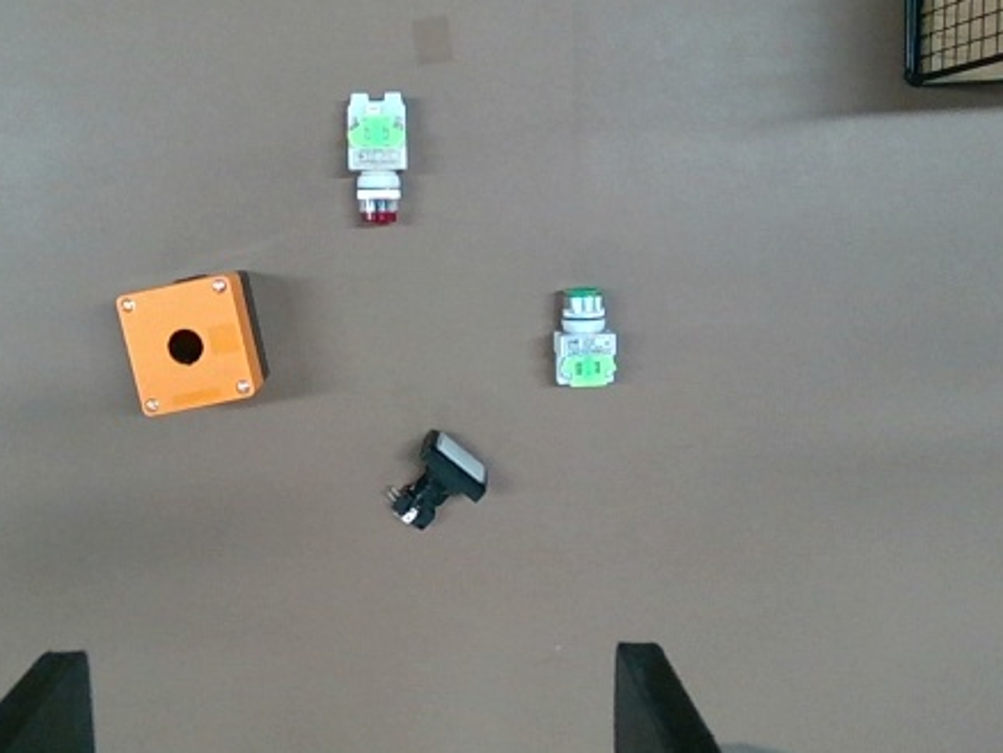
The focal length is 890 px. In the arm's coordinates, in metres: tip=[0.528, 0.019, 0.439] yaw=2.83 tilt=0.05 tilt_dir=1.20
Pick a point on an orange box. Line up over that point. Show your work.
Orange box: pixel (191, 333)
Spot straight below the gripper: (402, 331)
Offset right in the image ≈ -0.130 m
Offset up in the image ≈ 0.009 m
Image right, in the arm's axes = (cos(yaw), sin(yaw)) = (cos(2.83), sin(2.83)) = (-0.952, 0.307)
Image up, in the arm's axes = (-sin(yaw), cos(yaw)) = (-0.307, -0.952)
Move = offset right · image right + offset up · image up = -0.130 · (-0.952, 0.307) + 0.009 · (-0.307, -0.952) = (0.121, -0.048) m
Goal = tip + move = (0.528, 0.019) + (0.121, -0.048) = (0.649, -0.029) m
Distance to move = √(0.121² + (-0.048)²) = 0.130 m
Lined up before moving (within 0.02 m)? 0.130 ≥ 0.02, so no
